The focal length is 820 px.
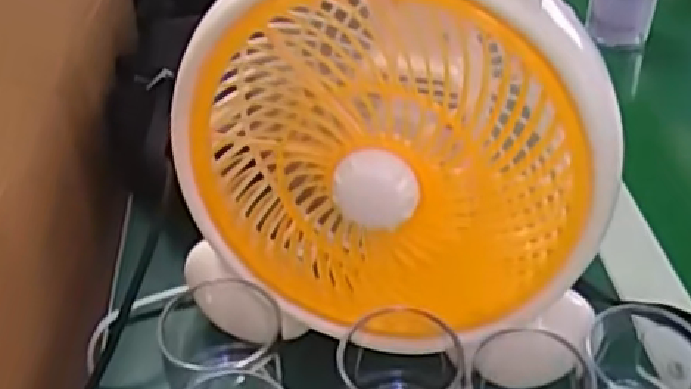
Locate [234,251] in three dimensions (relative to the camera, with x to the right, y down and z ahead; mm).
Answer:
(-57, 29, 435)

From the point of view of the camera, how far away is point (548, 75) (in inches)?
13.21

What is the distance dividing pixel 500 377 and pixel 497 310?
52mm

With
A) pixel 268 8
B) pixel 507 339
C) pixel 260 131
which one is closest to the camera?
pixel 268 8

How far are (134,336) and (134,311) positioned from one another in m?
0.015

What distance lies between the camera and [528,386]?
0.433 metres

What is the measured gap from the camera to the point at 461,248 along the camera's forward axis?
384 millimetres

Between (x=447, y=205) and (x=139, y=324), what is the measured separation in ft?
0.695

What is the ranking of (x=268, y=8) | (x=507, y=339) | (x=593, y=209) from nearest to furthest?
(x=268, y=8) → (x=593, y=209) → (x=507, y=339)

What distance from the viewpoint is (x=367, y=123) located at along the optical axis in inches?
15.35

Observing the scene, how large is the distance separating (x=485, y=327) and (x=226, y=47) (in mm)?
185

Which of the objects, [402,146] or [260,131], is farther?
[260,131]

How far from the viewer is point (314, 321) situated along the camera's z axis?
0.442m

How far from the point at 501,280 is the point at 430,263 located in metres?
0.036

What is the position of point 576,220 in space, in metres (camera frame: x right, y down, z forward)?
(0.108, 0.012, 0.380)

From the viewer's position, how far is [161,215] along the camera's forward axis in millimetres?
571

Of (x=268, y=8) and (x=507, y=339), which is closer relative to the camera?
(x=268, y=8)

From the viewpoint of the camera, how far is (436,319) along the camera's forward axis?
0.407 m

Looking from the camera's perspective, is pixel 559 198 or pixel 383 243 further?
pixel 559 198

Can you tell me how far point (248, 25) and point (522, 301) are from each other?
0.603 feet

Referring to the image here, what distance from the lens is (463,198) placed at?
36.9 cm

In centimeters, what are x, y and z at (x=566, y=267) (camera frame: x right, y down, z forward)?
(10.7, 3.5, 39.3)

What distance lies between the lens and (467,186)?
36.5 centimetres
